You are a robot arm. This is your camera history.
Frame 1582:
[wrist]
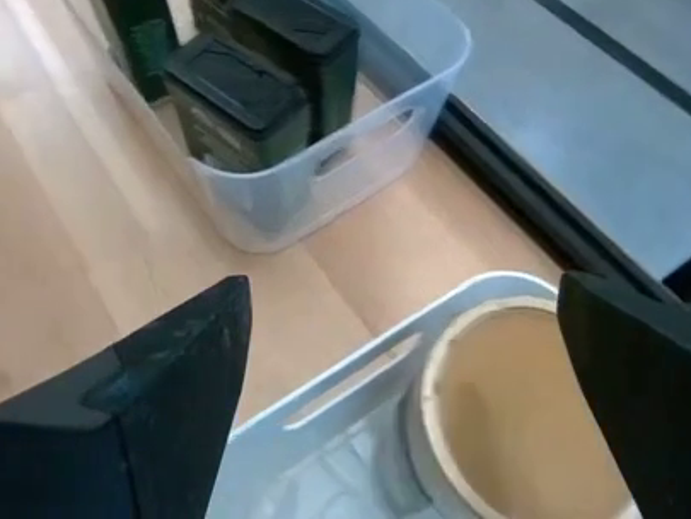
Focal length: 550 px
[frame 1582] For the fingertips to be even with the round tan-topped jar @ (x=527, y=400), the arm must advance 2.0 cm.
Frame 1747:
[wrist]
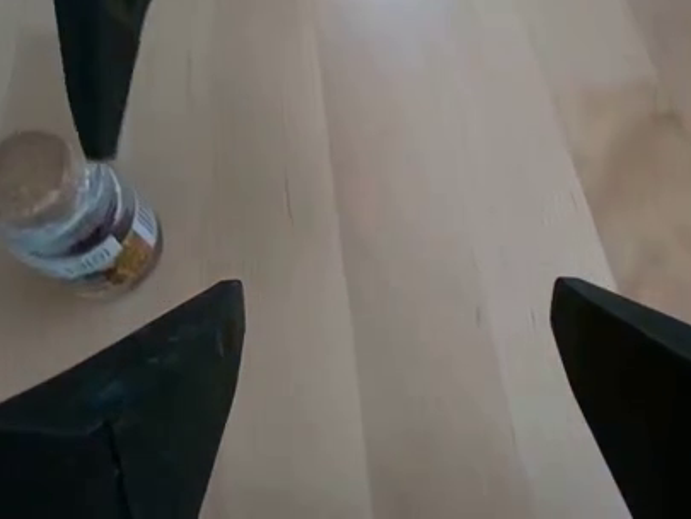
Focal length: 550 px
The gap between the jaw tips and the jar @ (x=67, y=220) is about 10.6 cm.
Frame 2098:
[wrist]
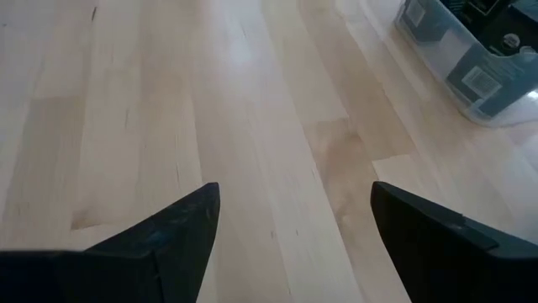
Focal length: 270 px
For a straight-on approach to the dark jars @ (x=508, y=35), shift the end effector 18.8 cm to the right and 6.7 cm up.
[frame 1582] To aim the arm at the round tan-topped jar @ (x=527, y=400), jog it 3.6 cm to the right and 4.0 cm down.
